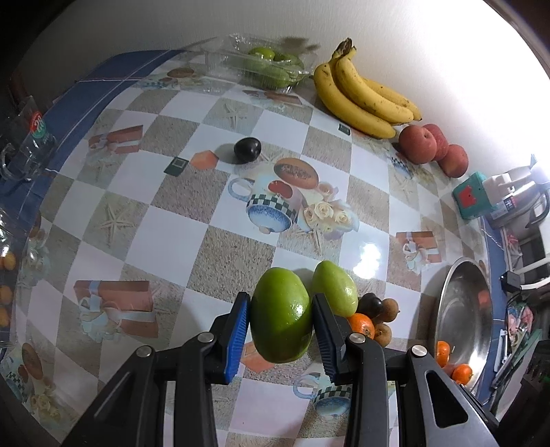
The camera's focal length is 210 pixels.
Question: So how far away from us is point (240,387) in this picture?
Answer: Approximately 0.149 m.

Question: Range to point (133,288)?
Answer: 0.154 m, roughly.

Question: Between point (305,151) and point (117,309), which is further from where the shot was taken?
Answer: Point (305,151) is deeper.

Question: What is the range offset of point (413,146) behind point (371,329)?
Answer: About 0.117 m.

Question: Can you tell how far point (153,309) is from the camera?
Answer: Depth: 0.154 m.

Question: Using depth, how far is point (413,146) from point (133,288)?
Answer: Somewhere around 0.437 m.

